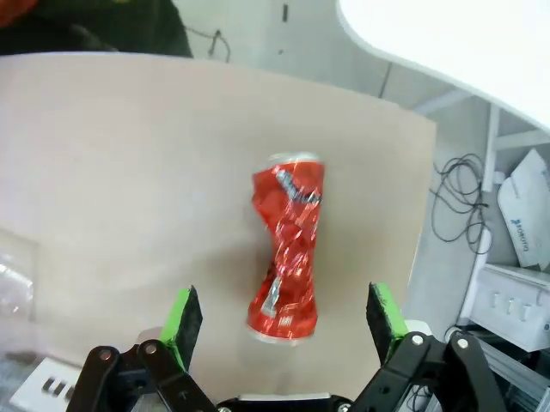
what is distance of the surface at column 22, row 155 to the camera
22.1 centimeters
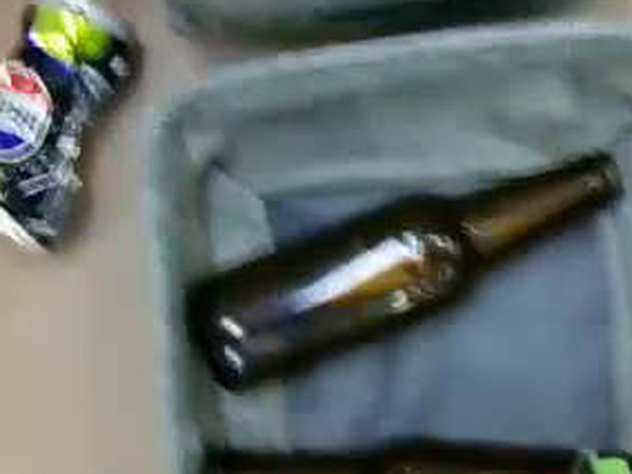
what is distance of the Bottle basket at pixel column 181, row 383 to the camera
31.1 centimeters
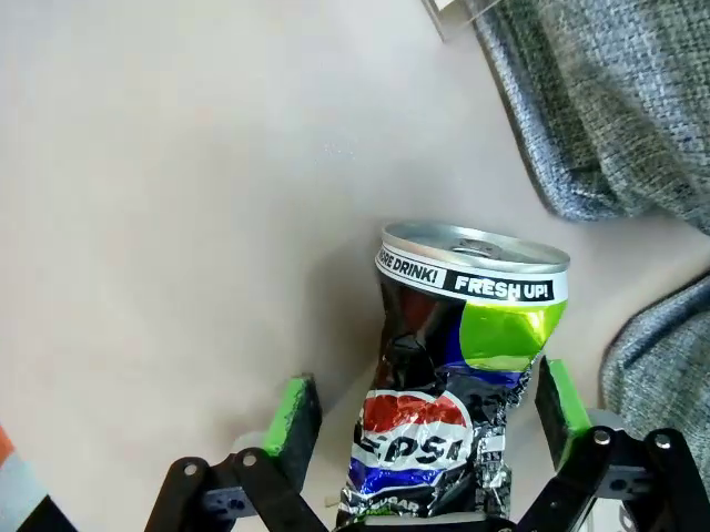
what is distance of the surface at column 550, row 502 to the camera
6.6 centimeters
